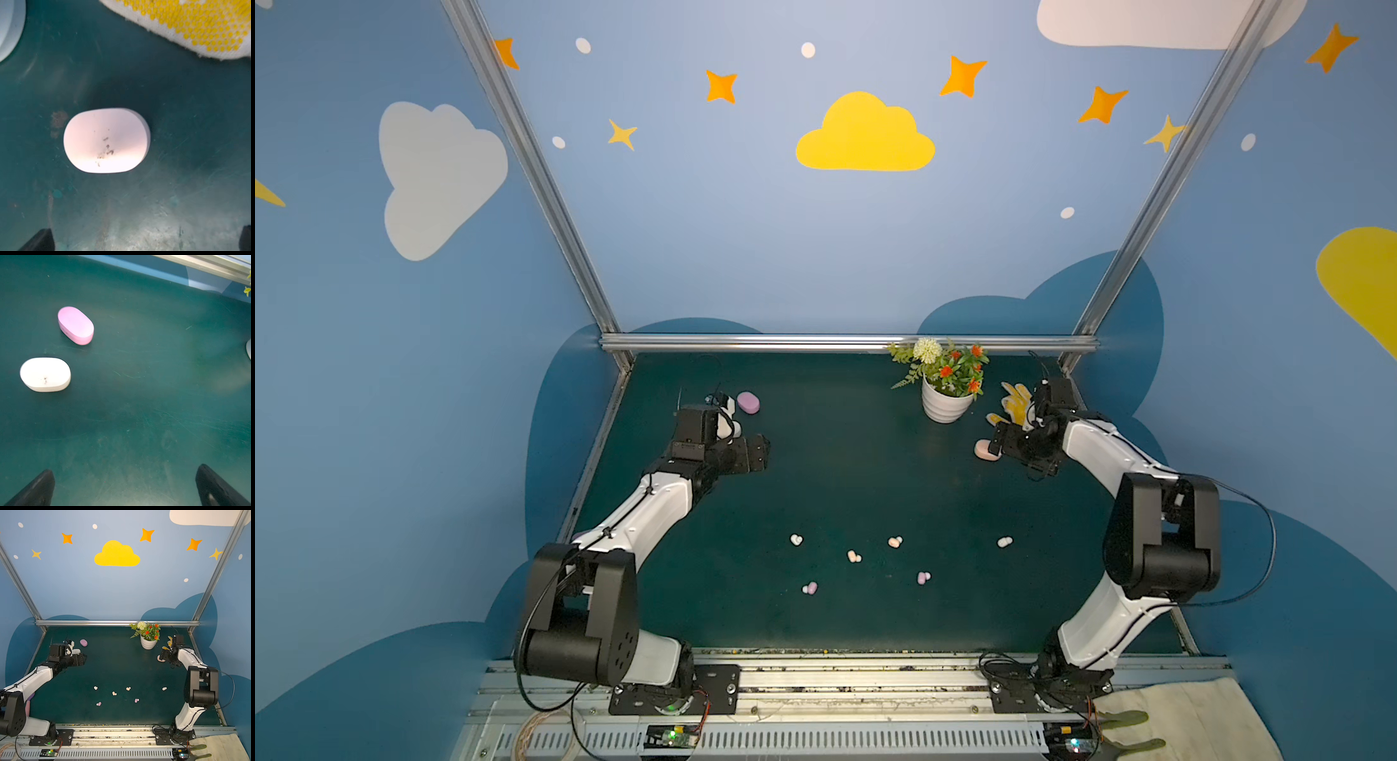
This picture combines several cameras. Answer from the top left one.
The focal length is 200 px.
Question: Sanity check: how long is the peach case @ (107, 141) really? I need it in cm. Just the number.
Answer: 6.0

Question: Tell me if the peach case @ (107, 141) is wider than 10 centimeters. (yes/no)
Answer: No

